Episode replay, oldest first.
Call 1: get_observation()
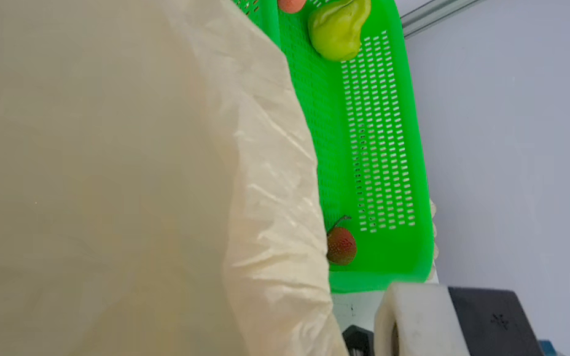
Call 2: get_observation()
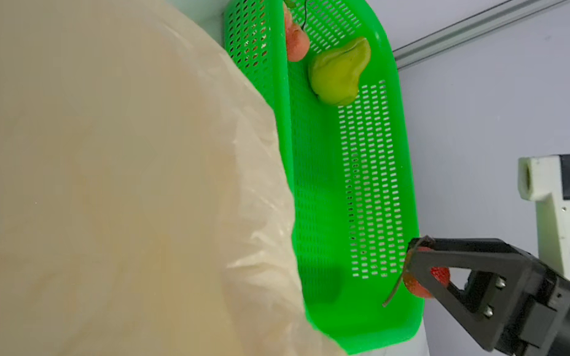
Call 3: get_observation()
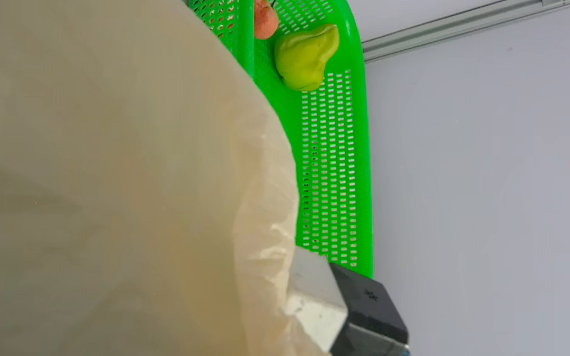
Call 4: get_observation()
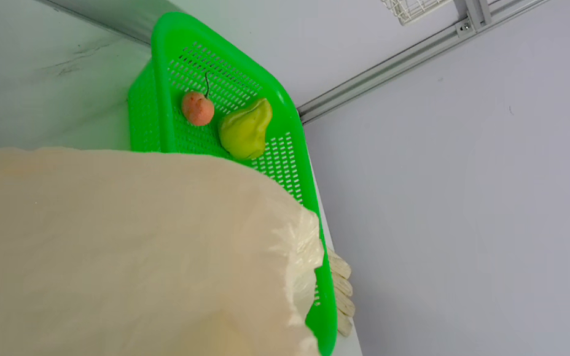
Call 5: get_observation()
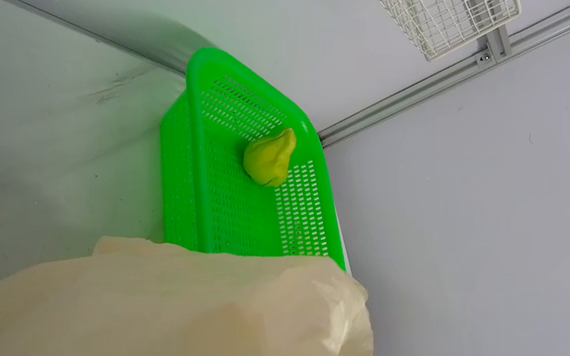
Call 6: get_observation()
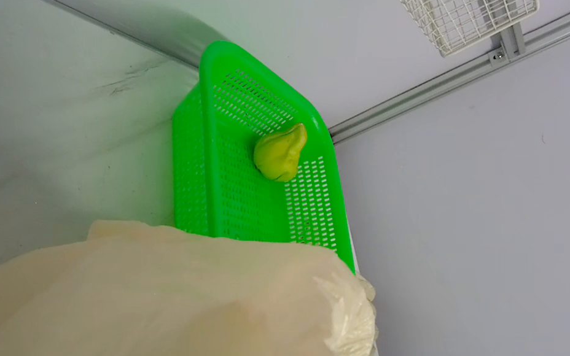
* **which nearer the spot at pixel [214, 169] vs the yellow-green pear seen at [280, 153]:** The spot at pixel [214, 169].
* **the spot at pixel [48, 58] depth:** 0.425m.
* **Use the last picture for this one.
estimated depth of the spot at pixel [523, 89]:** 0.732m.
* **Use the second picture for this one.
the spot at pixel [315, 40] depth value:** 0.544m.
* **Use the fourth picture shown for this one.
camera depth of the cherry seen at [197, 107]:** 0.556m.
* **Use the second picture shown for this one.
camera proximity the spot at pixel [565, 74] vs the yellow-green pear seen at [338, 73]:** The yellow-green pear seen at [338, 73].
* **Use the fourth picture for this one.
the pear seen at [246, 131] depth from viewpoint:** 0.593m.
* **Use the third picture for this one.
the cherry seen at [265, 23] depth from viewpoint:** 0.478m.
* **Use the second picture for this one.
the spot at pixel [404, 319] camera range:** 0.440m.
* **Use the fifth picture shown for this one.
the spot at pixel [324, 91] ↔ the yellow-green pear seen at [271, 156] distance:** 0.231m.
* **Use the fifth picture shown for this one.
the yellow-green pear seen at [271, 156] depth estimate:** 0.603m.
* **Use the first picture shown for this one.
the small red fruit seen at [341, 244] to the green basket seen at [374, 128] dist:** 0.157m.
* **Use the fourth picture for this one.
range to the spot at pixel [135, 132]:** 0.476m.
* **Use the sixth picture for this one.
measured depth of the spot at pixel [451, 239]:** 0.775m.
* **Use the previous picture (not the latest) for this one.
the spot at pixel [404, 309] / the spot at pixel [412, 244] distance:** 0.123m.
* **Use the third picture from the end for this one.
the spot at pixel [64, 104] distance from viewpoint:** 0.443m.
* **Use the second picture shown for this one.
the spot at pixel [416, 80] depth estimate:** 0.812m.
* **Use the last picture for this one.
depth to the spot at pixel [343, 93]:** 0.798m.
